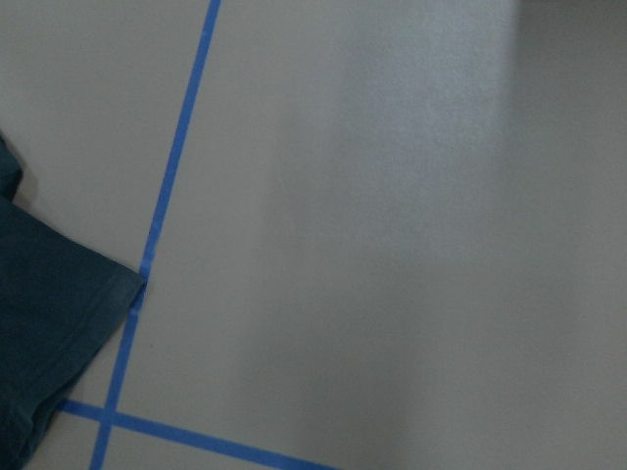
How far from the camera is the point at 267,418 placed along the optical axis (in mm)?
325

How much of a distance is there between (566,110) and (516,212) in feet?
0.287

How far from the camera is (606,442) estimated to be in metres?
0.293

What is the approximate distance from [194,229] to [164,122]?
0.097 m

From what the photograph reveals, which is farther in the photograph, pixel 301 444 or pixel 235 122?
pixel 235 122

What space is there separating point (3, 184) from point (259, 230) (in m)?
0.224

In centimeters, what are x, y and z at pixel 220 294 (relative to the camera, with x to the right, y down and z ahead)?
(-7.2, 4.7, 34.7)

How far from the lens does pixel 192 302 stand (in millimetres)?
349

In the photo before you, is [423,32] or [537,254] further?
[423,32]

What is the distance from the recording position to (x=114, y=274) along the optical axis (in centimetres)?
35.8

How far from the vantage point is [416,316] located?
1.062 feet

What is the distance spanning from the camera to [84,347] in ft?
1.156

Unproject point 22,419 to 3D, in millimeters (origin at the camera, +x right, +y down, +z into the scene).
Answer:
(-224, 143, 345)

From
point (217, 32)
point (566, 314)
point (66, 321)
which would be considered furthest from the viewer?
point (217, 32)

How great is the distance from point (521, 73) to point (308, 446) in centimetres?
31.8

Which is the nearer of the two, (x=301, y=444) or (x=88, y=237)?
(x=301, y=444)

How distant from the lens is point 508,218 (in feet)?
1.073

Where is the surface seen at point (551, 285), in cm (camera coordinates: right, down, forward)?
(16.4, 3.6, 31.5)

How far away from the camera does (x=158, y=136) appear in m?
0.379

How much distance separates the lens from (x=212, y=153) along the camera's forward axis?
1.211 feet

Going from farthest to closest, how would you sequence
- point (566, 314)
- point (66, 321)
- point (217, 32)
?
point (217, 32), point (66, 321), point (566, 314)

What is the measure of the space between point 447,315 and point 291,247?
124 millimetres

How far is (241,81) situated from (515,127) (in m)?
0.220
